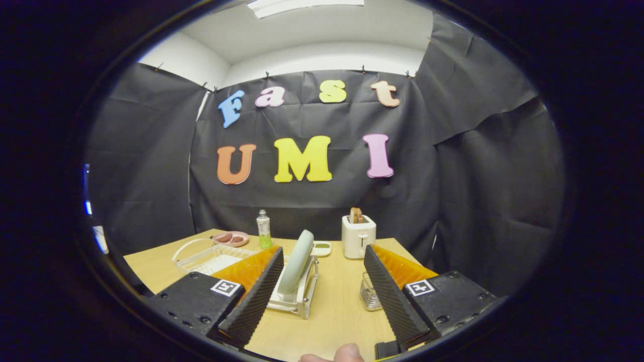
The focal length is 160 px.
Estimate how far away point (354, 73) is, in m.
0.860
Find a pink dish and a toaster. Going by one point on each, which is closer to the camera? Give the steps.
Pink dish: at (230, 238), depth ≈ 70.3 cm
Toaster: at (358, 236), depth ≈ 56.6 cm
Compare the depths: 56.6 < 70.3
Answer: toaster
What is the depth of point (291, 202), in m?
0.883
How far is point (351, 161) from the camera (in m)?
0.876
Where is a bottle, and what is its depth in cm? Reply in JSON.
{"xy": [263, 229], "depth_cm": 66.3}
